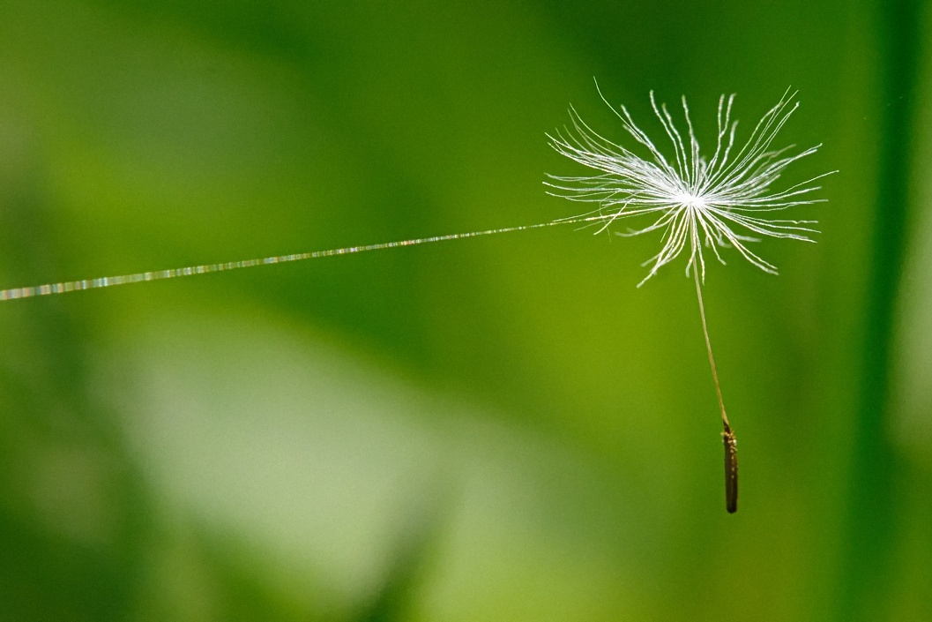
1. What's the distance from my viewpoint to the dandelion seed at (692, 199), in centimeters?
About 3.3 cm.
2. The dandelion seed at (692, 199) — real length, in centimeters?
About 1.8 cm.
